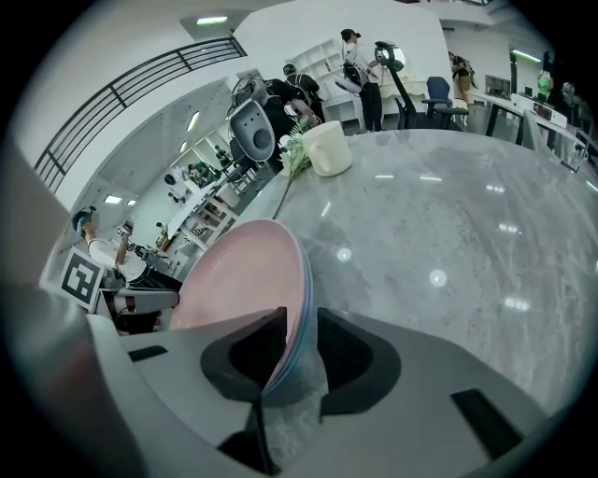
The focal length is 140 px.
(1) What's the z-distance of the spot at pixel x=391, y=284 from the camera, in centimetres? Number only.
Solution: 12.5
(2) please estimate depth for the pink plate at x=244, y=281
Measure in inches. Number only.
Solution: 7.1
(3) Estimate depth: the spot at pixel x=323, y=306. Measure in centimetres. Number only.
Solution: 14.4
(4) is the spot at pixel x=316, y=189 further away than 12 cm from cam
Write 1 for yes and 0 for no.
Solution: 1
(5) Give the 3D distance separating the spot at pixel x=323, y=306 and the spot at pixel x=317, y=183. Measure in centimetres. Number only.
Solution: 24.3
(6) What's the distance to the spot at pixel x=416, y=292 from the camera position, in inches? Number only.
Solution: 4.3
